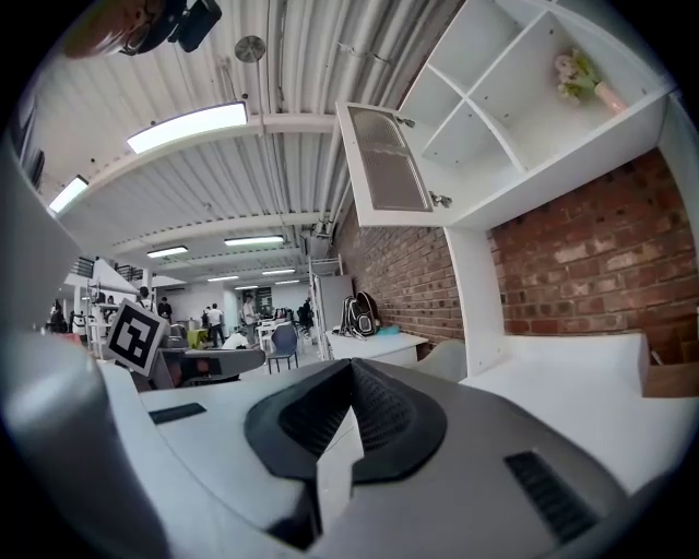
<question>What's the depth to the door seen at <384, 165>?</question>
<answer>0.48 m.</answer>
<question>How far from the camera would you say the surface at <386, 323> is?</question>
<answer>1.68 m.</answer>
<question>How far off is the surface at <386, 323> from the door seen at <384, 165>?</question>
<answer>1.50 m.</answer>
<question>Report the depth value at the surface at <320, 253>.</question>
<answer>4.24 m.</answer>
<question>Tell me which of the surface at <283, 159> and the surface at <262, 298> is more distant from the lens.</question>
<answer>The surface at <262, 298>.</answer>
